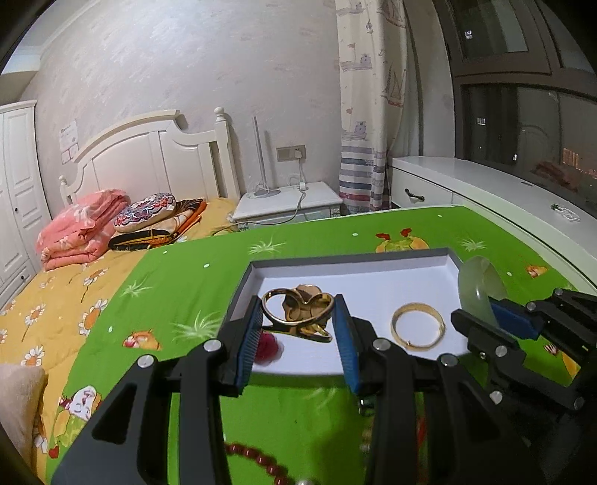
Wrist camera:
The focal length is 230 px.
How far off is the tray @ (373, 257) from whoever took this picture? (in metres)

0.301 metres.

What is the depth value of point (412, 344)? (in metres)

0.196 metres.

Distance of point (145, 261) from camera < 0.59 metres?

Yes.

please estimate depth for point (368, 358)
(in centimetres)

7.6 centimetres.

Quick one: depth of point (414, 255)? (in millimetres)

293 millimetres.

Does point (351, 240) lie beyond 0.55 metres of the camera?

No.

